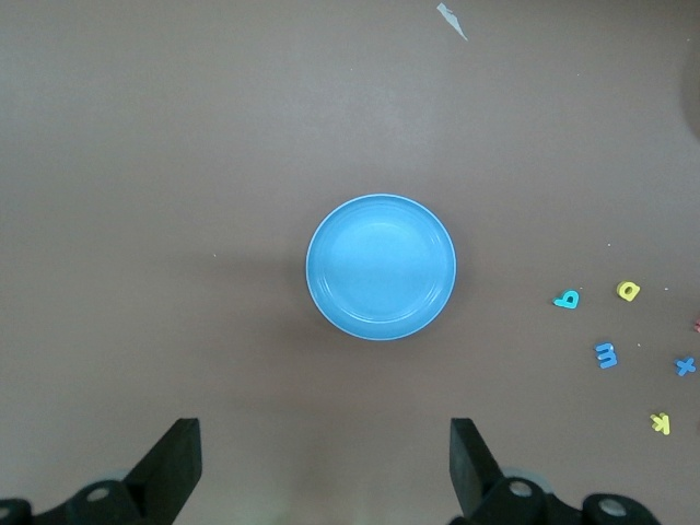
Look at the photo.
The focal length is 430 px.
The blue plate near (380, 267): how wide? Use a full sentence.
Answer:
Side to side, the width of the blue plate near (380, 267) is about 7.8 in.
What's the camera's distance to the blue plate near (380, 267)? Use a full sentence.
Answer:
Seen from the camera, the blue plate near (380, 267) lies at a depth of 22.6 in.
